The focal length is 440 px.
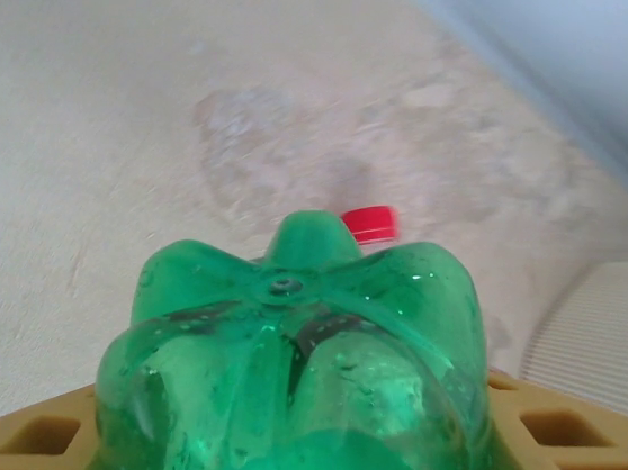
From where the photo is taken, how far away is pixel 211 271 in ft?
0.267

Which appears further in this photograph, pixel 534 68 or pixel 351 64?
pixel 534 68

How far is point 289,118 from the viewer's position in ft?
0.834

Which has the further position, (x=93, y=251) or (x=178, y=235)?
(x=178, y=235)

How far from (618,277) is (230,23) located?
386 millimetres

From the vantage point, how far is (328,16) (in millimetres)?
268

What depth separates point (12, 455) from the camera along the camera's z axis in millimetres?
60

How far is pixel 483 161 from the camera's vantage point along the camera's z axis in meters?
0.345

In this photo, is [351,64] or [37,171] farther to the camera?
[351,64]

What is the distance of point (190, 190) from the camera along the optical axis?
0.223 metres

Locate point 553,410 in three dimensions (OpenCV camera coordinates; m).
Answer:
(0.039, 0.028, 0.073)

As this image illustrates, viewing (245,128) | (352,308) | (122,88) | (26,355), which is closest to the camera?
(352,308)

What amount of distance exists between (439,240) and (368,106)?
0.108 m

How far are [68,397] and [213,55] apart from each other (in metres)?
0.197

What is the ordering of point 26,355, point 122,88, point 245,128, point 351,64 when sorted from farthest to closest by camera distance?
point 351,64 > point 245,128 > point 122,88 > point 26,355

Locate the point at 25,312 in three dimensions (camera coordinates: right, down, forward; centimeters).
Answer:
(-12.6, 3.4, 18.4)

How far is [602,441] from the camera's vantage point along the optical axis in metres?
0.066

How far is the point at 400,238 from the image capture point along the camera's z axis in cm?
29.9

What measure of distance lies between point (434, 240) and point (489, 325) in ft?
0.293

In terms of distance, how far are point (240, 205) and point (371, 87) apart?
0.400 feet

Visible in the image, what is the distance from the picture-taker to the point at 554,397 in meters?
0.077

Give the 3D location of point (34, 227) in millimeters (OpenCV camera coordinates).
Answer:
(-123, -3, 186)

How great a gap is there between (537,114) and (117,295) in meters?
0.363
